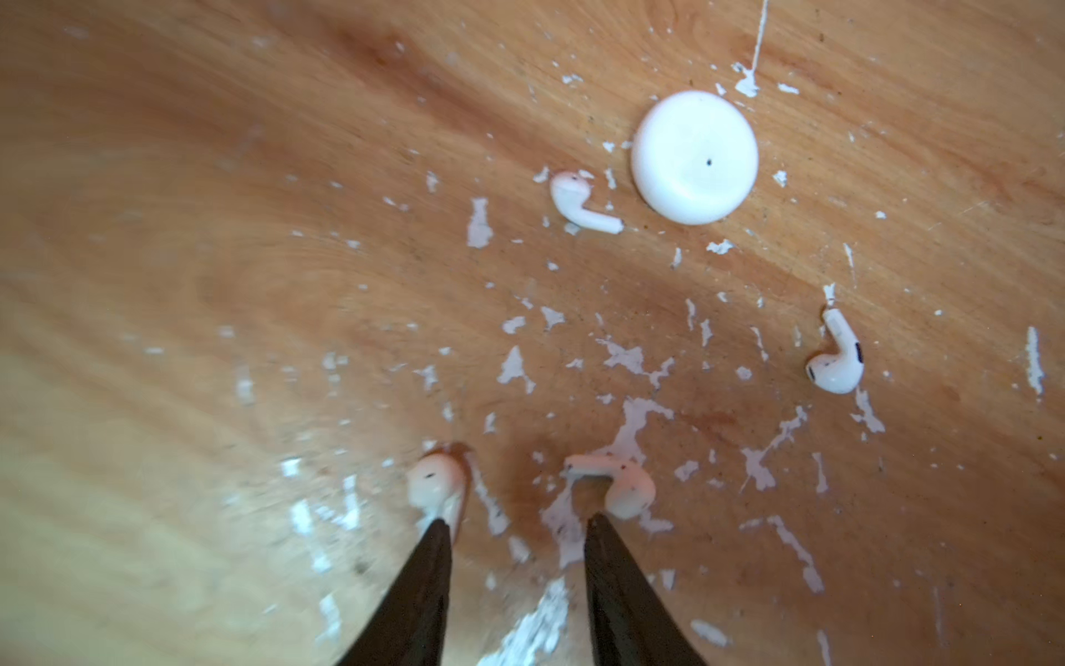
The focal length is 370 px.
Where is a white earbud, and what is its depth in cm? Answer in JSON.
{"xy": [833, 371], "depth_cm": 14.5}
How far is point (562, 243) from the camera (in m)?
0.151
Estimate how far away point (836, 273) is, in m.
0.164
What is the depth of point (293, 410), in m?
0.131
